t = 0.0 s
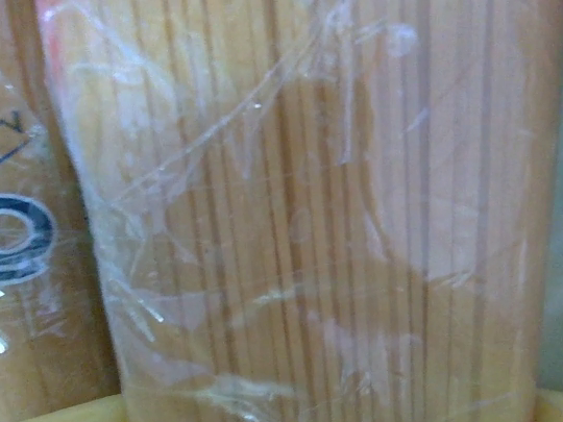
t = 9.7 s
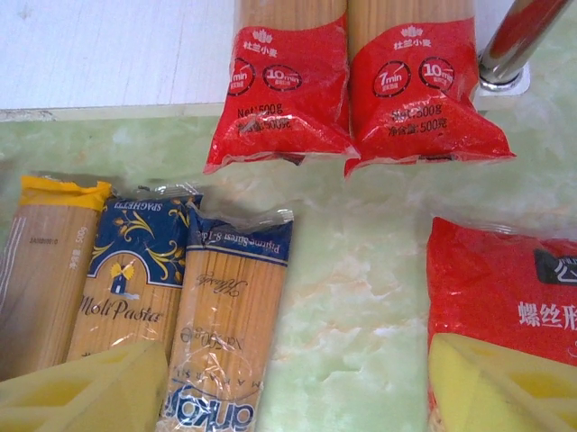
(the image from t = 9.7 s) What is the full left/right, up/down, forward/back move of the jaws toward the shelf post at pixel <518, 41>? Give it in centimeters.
Roughly 11.7cm right, 8.0cm up and 13.4cm forward.

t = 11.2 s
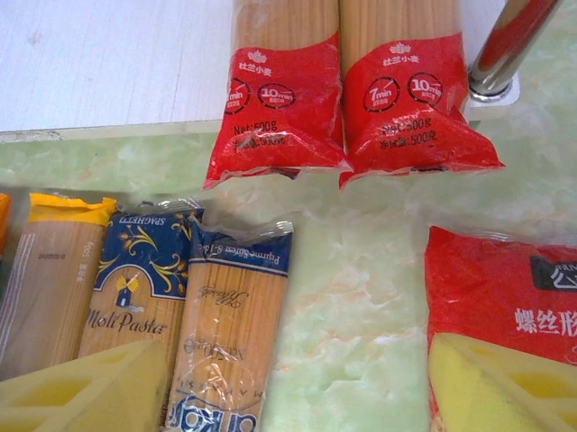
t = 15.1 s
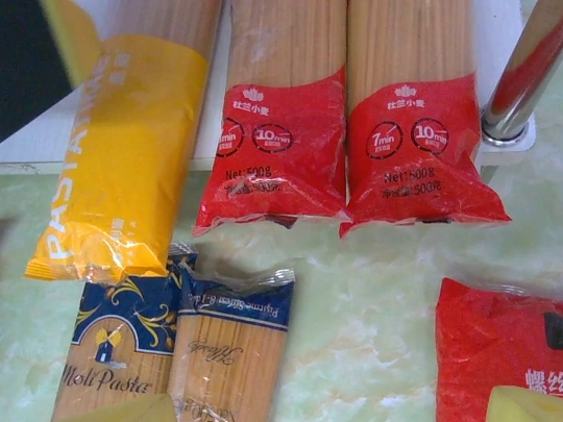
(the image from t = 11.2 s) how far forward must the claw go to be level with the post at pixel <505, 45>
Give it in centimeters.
13.4cm along the approach axis.

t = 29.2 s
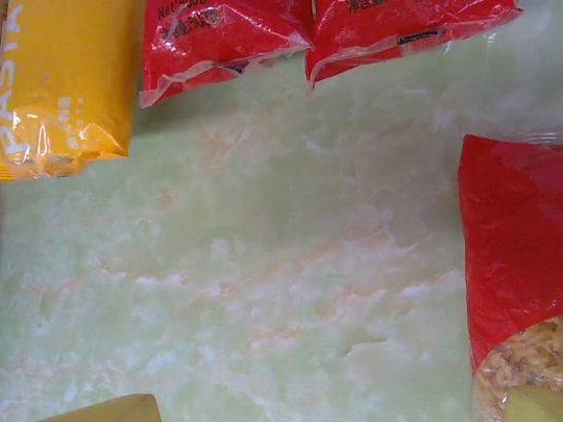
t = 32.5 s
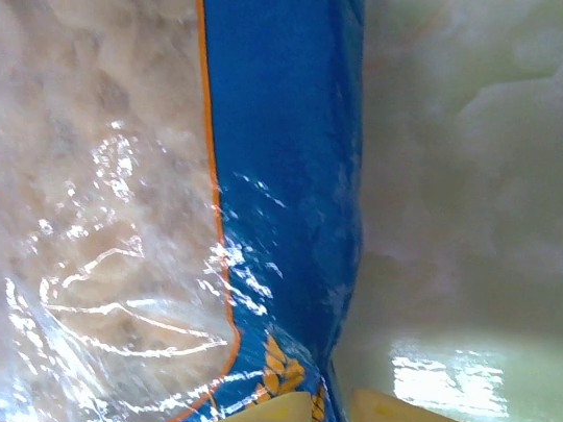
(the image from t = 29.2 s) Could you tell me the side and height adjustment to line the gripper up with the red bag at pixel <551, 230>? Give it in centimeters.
Just 9.8cm right and 0.5cm up.

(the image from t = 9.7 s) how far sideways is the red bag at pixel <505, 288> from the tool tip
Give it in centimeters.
Close to 12.6cm right.

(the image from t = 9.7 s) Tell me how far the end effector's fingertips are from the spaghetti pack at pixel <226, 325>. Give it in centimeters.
roughly 14.9cm

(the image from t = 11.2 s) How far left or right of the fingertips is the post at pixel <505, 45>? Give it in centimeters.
That's 11.1cm right.

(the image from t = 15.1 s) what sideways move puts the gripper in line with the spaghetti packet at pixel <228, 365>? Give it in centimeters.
It's 6.1cm left.

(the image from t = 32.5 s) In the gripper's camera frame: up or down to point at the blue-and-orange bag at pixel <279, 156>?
Move the hand up.

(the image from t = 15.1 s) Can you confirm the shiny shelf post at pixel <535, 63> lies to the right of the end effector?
yes

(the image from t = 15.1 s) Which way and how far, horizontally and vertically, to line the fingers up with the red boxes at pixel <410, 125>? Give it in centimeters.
It needs 4.0cm right and 4.5cm up.

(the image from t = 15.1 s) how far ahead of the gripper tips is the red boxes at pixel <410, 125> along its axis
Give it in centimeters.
Something like 13.6cm.

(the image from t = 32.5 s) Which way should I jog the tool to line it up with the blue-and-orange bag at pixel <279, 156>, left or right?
Left, judging by the image.

